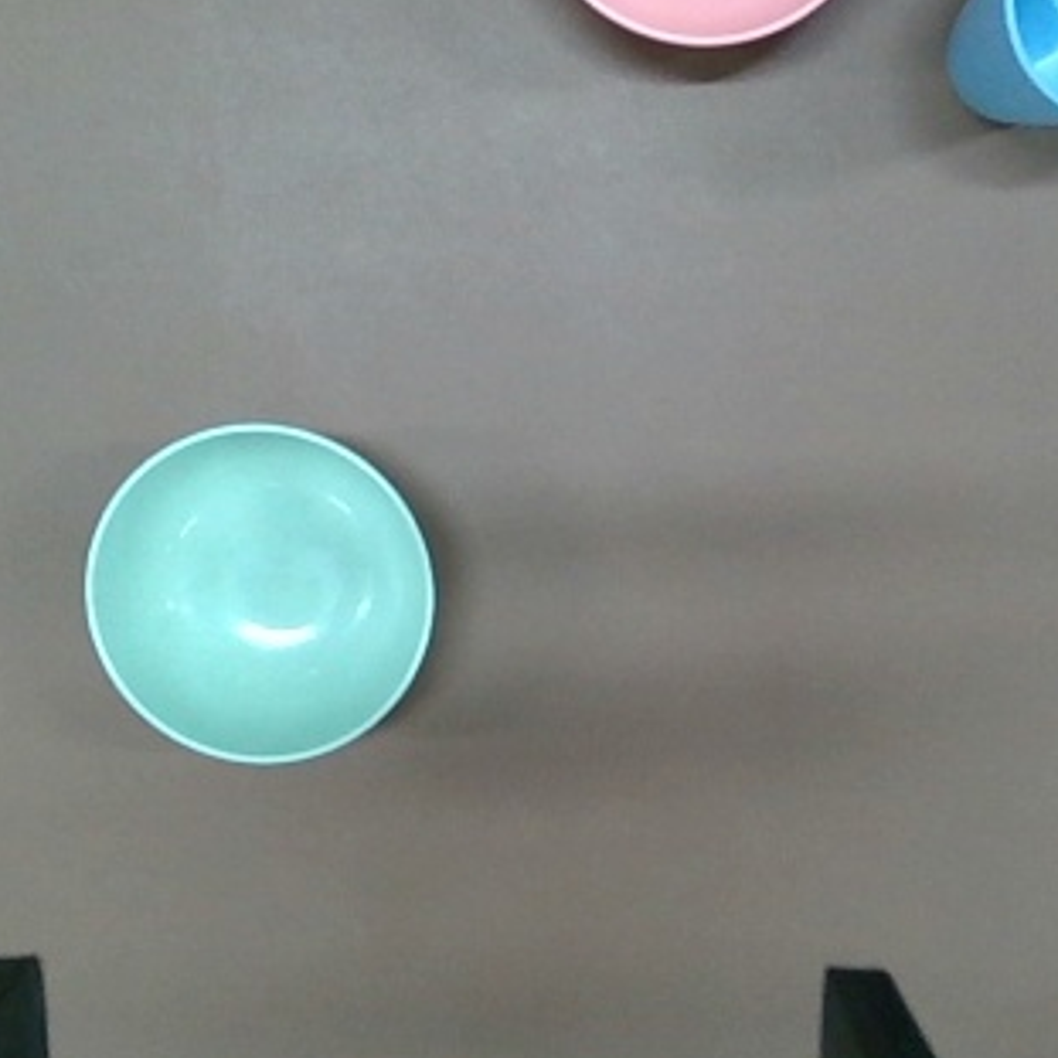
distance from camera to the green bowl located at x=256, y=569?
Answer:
55.4 centimeters.
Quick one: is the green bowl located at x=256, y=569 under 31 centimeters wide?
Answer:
Yes.
